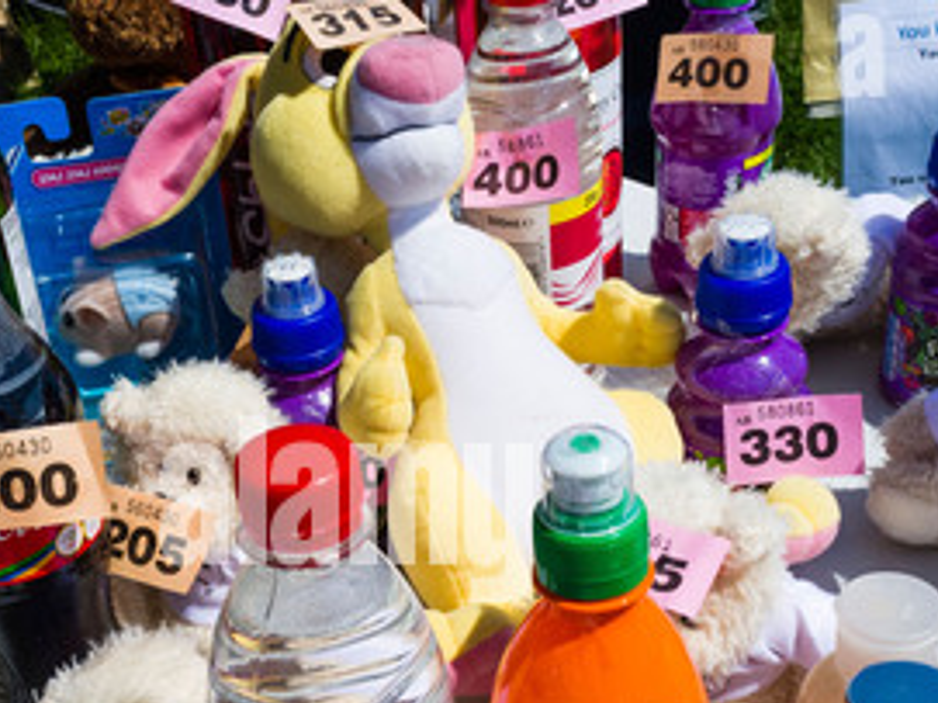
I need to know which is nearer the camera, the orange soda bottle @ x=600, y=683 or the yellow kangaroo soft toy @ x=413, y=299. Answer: the orange soda bottle
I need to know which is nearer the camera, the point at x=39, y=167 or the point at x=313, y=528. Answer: the point at x=313, y=528
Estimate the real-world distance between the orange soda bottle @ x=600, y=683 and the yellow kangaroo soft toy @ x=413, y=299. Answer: 24.3 centimeters
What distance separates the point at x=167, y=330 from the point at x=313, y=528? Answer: 39.2 centimeters
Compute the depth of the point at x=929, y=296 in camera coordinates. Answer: 100.7 centimeters
